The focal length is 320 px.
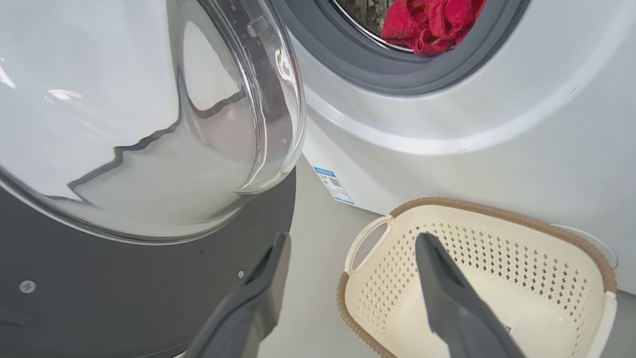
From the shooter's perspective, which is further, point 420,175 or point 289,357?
point 289,357

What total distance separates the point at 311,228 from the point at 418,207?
37.9cm

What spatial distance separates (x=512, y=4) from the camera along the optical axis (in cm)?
27.2

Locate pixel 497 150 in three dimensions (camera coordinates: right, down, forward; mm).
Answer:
(211, -33, 358)

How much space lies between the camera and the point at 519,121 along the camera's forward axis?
0.327 metres

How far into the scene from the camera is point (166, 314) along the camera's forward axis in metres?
0.269

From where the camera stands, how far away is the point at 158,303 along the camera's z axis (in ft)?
0.873

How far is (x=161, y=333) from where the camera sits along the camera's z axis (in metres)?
0.263

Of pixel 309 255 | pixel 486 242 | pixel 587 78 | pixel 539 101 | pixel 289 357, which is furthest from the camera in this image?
pixel 309 255

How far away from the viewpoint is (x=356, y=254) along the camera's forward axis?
0.504 metres

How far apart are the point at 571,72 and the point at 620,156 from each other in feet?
0.306

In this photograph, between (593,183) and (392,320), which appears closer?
(593,183)

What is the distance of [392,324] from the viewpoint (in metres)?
0.520

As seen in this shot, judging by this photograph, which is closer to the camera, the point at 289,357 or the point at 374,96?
the point at 374,96

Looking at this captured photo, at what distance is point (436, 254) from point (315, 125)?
0.530 metres

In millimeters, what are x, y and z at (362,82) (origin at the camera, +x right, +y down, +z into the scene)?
(65, -138, 469)

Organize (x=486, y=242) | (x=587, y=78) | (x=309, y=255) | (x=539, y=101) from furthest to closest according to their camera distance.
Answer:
(x=309, y=255)
(x=486, y=242)
(x=539, y=101)
(x=587, y=78)

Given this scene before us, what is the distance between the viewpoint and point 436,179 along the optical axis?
47.4 cm

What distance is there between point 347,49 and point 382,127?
124mm

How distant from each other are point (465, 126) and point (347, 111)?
0.202 metres

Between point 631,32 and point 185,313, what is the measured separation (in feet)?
1.374

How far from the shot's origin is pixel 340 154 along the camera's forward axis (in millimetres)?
623

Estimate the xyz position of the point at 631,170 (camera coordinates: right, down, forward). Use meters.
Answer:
(0.294, -0.010, 0.268)
